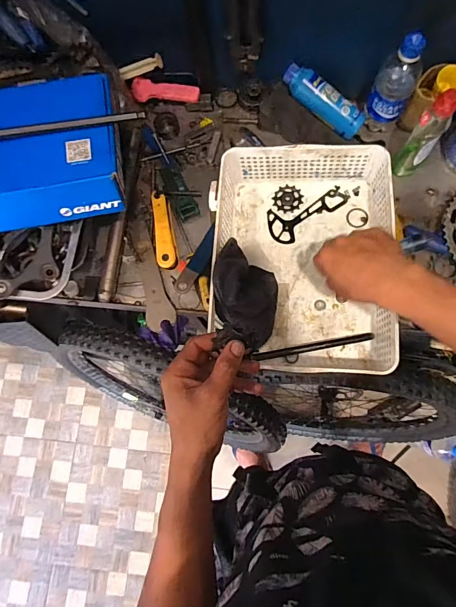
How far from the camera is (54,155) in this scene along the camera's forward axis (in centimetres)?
48.7

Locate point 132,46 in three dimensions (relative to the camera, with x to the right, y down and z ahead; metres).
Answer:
(-0.154, -0.417, 0.611)

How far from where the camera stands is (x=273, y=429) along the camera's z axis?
2.865 ft

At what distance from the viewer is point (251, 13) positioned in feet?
1.74

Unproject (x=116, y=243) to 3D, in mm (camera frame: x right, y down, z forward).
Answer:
(-184, -100, 627)

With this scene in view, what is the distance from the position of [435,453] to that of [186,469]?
3.544 feet

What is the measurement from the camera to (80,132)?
1.628ft

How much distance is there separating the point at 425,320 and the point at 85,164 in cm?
44.6

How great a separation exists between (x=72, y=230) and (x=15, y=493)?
4.121ft

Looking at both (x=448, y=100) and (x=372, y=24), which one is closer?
(x=448, y=100)

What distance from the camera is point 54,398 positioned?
145.6 centimetres

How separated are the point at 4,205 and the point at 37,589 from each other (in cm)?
138.7

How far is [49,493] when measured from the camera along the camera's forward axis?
136.6 centimetres

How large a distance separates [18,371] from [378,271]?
1472 mm

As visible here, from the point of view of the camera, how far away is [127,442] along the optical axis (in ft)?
4.53

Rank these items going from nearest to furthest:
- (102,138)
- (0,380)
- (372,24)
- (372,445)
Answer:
(102,138)
(372,24)
(372,445)
(0,380)

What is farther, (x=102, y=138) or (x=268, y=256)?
(x=268, y=256)

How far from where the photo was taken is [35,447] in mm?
1408

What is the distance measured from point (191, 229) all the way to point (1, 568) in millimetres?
1412

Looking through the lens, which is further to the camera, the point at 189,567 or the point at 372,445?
the point at 372,445

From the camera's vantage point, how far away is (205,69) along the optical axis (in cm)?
63.3

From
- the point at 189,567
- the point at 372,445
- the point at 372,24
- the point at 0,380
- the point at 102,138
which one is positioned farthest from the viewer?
the point at 0,380

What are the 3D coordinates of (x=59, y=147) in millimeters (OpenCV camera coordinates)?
(-217, -201, 489)
